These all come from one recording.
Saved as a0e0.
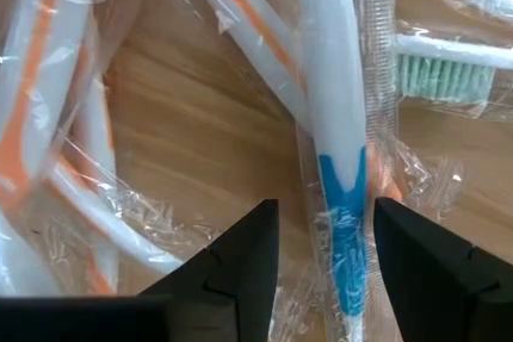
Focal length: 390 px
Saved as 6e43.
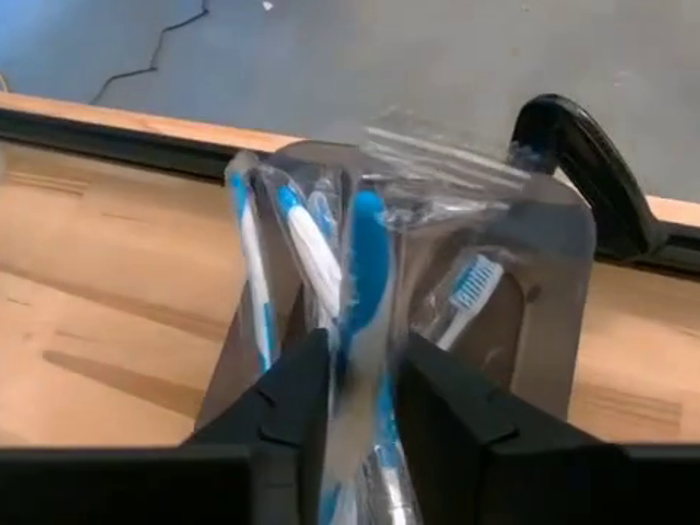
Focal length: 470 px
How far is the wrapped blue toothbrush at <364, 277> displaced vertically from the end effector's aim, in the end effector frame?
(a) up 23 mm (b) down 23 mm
(a)
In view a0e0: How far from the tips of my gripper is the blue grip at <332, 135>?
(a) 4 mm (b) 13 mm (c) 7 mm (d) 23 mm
(d)
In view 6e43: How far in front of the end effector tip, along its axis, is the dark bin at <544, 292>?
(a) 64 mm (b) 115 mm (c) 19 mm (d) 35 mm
(b)
